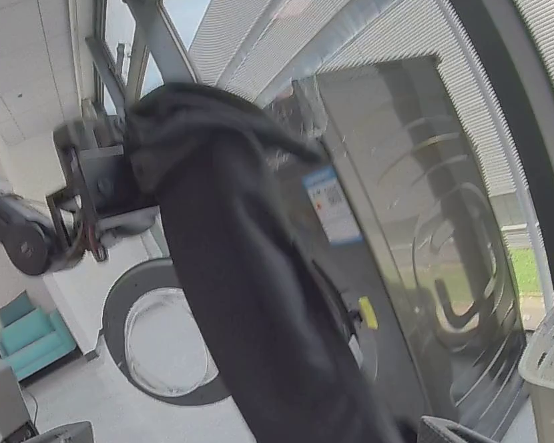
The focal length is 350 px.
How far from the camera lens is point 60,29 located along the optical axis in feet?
8.87

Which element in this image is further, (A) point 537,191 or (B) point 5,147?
(B) point 5,147

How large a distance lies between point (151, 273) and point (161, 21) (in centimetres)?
166.2

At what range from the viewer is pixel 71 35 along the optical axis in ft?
9.36

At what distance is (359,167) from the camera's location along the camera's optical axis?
484 mm

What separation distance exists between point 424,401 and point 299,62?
1.12 m

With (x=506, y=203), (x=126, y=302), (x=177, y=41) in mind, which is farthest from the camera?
(x=177, y=41)

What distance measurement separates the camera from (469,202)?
0.62 meters

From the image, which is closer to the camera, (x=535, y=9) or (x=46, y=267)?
(x=46, y=267)

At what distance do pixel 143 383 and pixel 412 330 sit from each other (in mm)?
744

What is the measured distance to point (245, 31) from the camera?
1.36m

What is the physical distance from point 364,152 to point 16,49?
11.757 feet

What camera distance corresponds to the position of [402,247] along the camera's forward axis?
0.51m

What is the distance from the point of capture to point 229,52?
1527 mm

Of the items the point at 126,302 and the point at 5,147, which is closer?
the point at 126,302

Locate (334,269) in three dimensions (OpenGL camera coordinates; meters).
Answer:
(0.095, -0.077, -0.560)

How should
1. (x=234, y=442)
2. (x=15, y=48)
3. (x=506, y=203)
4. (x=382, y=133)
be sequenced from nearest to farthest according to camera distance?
(x=382, y=133) < (x=506, y=203) < (x=234, y=442) < (x=15, y=48)

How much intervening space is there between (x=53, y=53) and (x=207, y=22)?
8.178 ft

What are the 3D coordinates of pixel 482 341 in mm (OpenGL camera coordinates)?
(402, -225, -595)

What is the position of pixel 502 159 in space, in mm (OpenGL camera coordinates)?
(494, 142, -687)

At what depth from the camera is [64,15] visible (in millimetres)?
2561

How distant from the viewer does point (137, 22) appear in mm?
1859

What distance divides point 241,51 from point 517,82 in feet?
3.88
